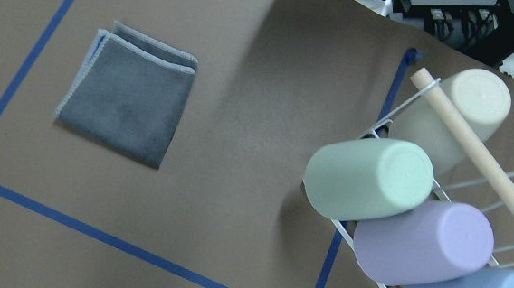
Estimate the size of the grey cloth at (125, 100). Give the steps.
True size ≈ 13.4 cm
Edge pixels: (105, 143), (155, 40)
Apparent size = √((155 - 105)² + (143 - 40)²) = 114 px
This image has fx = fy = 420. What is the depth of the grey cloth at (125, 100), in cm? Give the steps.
Distance from the camera = focal length × true size / apparent size = 420 × 13.4 / 114 = 49.4 cm
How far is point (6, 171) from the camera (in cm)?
44.4
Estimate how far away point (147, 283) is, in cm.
44.0
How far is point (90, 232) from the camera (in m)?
0.44
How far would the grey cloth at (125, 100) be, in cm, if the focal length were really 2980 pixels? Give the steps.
Distance from the camera = focal length × true size / apparent size = 2980 × 13.4 / 114 = 350.3 cm
